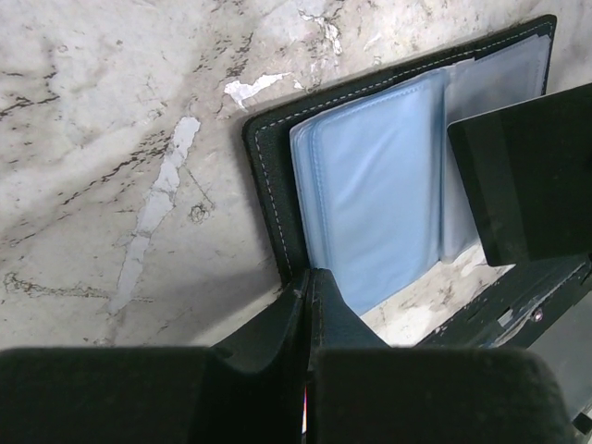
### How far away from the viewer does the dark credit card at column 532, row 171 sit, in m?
About 0.152 meters.

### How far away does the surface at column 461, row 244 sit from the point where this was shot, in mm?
About 193 millimeters.

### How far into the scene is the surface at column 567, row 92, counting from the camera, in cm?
About 13.5 centimeters.

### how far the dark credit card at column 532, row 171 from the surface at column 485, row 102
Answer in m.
About 0.035 meters.

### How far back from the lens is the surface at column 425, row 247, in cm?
About 18.1 centimeters.

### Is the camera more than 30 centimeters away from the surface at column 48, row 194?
No.

